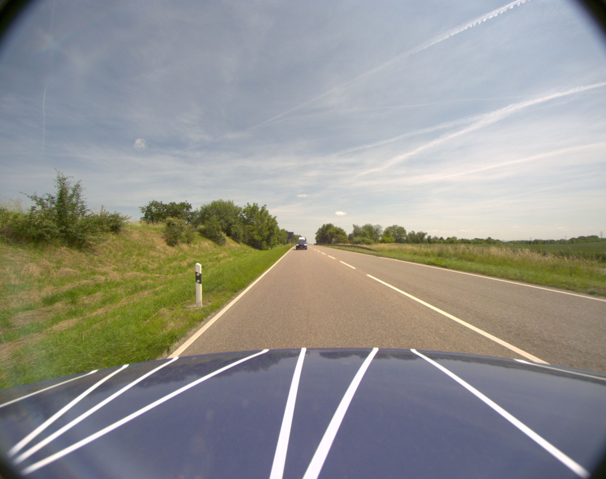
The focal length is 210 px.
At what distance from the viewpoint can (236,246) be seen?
26223 millimetres

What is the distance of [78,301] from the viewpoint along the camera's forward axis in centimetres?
593

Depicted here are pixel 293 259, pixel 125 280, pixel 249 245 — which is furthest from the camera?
pixel 249 245

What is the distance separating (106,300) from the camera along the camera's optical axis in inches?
251

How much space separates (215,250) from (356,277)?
14.0m

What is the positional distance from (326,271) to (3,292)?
10.1 m

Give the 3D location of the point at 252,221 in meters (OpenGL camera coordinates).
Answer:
(-9.31, 3.59, -38.09)

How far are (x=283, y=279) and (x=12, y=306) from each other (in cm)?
726

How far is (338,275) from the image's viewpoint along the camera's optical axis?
9.60m

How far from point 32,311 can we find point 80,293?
1309 millimetres

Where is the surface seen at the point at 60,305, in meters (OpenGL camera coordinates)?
(-6.34, -1.64, -5.53)

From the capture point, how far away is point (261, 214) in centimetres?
3541

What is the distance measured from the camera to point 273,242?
1383 inches

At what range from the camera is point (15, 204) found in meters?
9.78

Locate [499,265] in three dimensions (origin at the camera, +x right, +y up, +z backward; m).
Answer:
(9.09, -1.10, -9.88)

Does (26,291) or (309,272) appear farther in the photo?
(309,272)

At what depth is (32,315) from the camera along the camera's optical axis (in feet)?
16.0

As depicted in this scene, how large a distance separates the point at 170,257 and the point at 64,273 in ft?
18.4

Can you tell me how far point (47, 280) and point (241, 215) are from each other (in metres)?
29.9

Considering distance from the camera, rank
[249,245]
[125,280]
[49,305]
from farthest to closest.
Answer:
1. [249,245]
2. [125,280]
3. [49,305]

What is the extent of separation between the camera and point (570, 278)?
7.04 meters

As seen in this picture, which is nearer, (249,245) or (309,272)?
(309,272)
